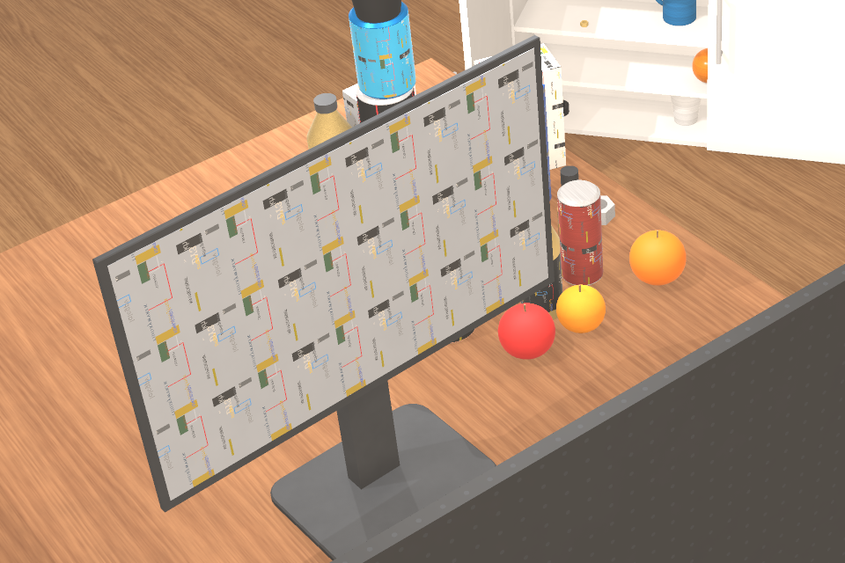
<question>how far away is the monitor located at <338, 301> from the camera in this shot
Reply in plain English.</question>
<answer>About 1.74 m from the camera.</answer>
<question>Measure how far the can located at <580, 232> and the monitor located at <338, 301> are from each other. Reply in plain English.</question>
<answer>~0.48 m</answer>
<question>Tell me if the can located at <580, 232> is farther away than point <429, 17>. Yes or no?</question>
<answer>no</answer>
